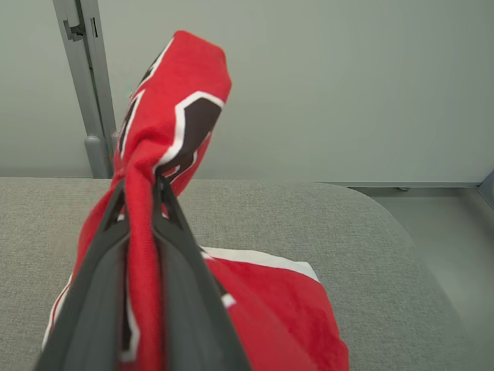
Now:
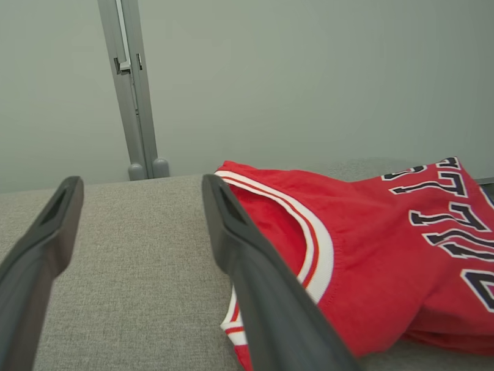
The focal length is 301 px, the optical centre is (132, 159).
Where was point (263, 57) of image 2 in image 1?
[239, 37]
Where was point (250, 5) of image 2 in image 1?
out of view
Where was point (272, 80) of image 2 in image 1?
[247, 63]
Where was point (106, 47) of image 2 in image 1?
[54, 7]
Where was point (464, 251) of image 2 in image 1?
out of view
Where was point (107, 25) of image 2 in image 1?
out of view
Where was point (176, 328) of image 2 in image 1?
out of view
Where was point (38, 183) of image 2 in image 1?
out of view
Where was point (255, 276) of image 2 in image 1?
on the gripper
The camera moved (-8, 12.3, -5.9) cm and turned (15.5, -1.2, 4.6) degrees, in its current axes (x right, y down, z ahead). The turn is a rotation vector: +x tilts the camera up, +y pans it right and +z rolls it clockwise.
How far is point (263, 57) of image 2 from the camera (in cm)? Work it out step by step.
In image 1: (239, 37)
Lens distortion: small
Corrected for the turn = (239, 37) rotated by (-15.5, 1.2, -4.6) degrees = (232, 116)
Shift in y = 116 − 57 = 59 px
Pixels from centre = 116 − 159 = -43 px
Depth = (focal length × move down − pixels from centre × move ahead) / shift = (301 × 12.3 − (-43) × (-5.9)) / 59 = (3702.3 − 253.7) / 59 = 3448.6 / 59 = 58.5 cm
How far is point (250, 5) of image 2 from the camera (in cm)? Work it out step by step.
In image 1: out of view, so can't triangulate
Depth by eye ≈ 54.9 cm
